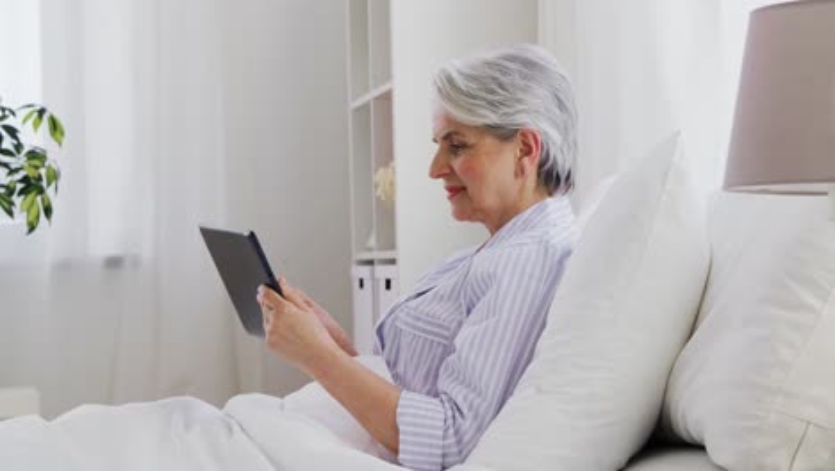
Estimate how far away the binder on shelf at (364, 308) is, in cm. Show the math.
Edges: (362, 263), (364, 353)
Physical span ≈ 25.5 cm
Apparent span = √((364 - 362)² + (353 - 263)²) = 90 px
Focal length ≈ 1130 px
Distance from the camera = focal length × physical span / apparent span = 1130 × 25.5 / 90 = 320.2 cm
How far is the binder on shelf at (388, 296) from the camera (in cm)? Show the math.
Edges: (377, 264), (378, 321)
Physical span ≈ 15.1 cm
Apparent span = √((378 - 377)² + (321 - 264)²) = 57 px
Distance from the camera = focal length × physical span / apparent span = 1130 × 15.1 / 57 = 299.4 cm
